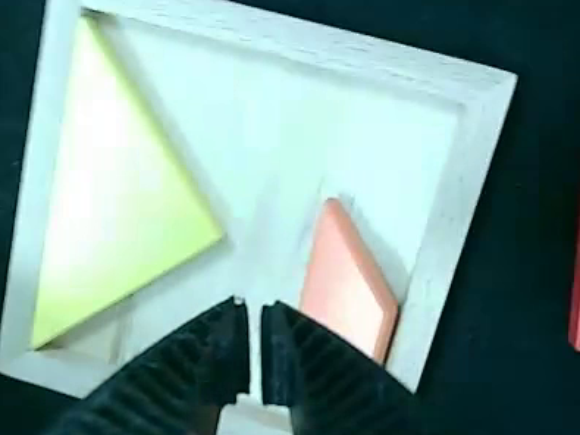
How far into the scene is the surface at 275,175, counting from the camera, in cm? 18.3 centimeters.
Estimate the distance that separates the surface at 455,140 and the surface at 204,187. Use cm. 6.9 centimeters.
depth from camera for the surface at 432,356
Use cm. 18.7 centimeters.
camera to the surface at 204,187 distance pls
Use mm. 186 millimeters.
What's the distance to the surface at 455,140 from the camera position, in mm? 172 millimeters.
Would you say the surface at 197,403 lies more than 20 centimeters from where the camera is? No.
